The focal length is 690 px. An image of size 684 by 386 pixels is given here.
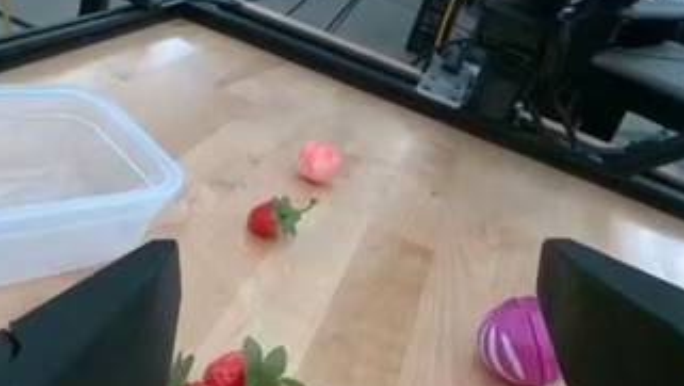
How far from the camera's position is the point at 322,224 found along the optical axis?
0.46 metres

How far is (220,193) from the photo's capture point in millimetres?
450

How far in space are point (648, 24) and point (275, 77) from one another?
0.75m

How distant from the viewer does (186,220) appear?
1.334ft

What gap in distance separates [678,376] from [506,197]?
1.731ft

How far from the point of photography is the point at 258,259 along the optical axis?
1.304 feet

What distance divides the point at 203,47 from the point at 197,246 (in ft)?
1.15

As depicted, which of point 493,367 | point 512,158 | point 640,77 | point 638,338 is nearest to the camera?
point 638,338

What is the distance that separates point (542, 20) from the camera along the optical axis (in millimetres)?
676

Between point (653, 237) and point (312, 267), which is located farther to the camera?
point (653, 237)

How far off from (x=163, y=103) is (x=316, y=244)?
197 millimetres

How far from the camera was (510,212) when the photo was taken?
571 millimetres

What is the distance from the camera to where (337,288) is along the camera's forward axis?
39.8 centimetres

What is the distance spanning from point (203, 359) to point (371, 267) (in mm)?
145

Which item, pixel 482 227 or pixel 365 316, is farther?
pixel 482 227

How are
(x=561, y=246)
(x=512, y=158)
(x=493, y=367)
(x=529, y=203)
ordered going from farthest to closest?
1. (x=512, y=158)
2. (x=529, y=203)
3. (x=493, y=367)
4. (x=561, y=246)

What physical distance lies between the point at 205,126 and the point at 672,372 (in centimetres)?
47.7

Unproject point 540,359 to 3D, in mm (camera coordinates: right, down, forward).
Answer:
(99, 83, 358)

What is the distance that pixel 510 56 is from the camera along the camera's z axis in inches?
28.13

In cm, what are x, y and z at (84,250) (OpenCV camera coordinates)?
(-12.6, 2.8, 33.1)

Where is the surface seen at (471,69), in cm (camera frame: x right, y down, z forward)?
(15.1, -14.5, 80.9)

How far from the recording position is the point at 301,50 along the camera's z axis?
0.74 m

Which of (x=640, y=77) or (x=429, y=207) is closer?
(x=429, y=207)
